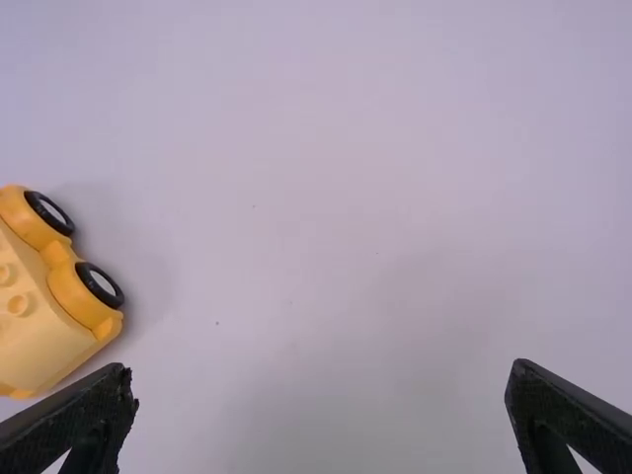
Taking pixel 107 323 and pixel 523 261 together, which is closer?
pixel 107 323

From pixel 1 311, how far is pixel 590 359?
25.6cm

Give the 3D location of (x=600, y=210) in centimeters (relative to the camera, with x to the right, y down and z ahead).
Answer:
(15.0, -1.6, 20.3)

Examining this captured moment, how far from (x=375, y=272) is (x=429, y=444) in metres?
0.081

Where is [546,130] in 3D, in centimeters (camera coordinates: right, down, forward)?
(13.0, -6.3, 21.7)

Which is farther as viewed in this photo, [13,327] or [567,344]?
[567,344]

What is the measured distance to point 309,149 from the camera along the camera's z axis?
0.216m

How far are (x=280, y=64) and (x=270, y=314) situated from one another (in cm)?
14.9

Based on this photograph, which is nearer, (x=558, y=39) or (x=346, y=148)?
(x=346, y=148)

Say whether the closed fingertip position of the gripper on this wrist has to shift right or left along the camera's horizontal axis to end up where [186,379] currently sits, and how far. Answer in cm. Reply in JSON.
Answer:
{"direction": "left", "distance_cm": 6.2}

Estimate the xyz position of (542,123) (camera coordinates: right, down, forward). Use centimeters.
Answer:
(12.8, -6.7, 21.8)

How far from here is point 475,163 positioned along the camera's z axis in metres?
0.212

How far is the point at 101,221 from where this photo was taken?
0.205 metres

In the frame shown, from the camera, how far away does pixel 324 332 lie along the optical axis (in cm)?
18.6

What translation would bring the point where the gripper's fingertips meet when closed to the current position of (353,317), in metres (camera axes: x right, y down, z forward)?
(0.017, 0.002, 0.093)

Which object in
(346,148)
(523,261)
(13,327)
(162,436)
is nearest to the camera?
(13,327)

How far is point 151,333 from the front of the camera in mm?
187

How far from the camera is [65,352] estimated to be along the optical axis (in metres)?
0.159

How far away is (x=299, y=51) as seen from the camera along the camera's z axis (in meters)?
0.235

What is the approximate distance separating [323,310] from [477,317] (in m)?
0.075

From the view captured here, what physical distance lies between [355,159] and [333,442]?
5.59 inches

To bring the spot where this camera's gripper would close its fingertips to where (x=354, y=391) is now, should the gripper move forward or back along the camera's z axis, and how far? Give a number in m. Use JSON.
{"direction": "forward", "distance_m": 0.083}

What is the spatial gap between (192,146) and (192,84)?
0.042 metres

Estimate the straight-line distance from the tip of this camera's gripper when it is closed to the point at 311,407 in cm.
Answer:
9.1

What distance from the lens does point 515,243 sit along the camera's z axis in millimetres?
198

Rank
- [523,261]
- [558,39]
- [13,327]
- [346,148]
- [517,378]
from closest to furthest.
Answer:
[517,378] → [13,327] → [523,261] → [346,148] → [558,39]

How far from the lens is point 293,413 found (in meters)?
0.176
